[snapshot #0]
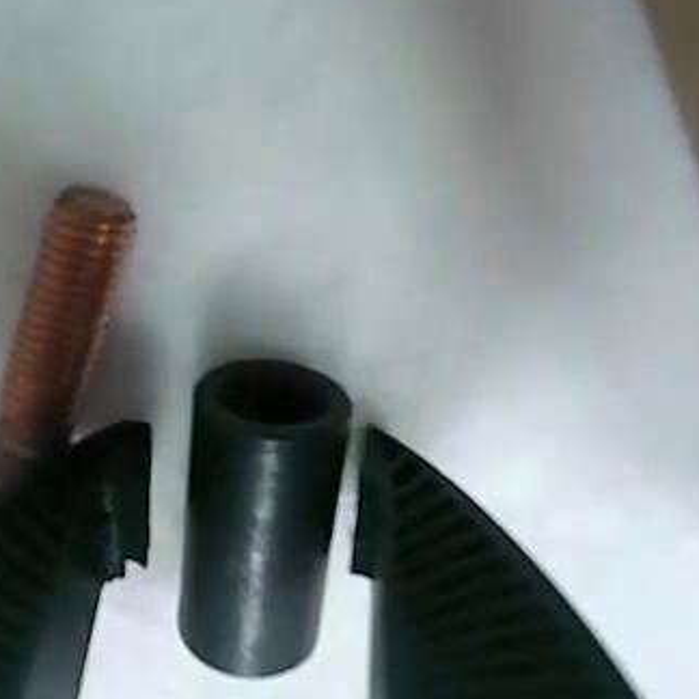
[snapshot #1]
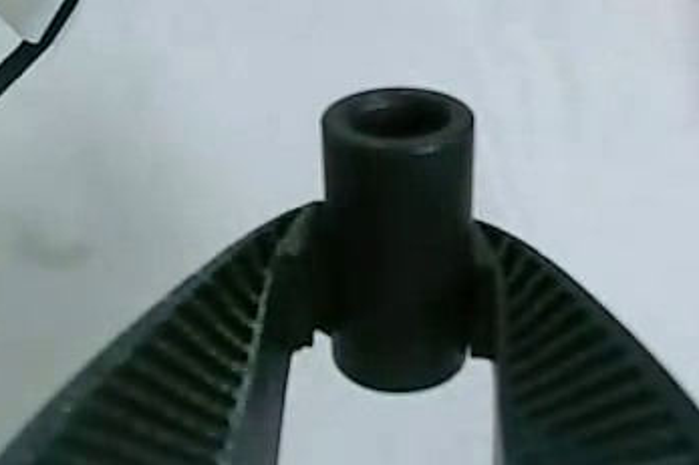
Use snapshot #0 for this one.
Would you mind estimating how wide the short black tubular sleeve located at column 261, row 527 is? Maybe 0.019 metres.
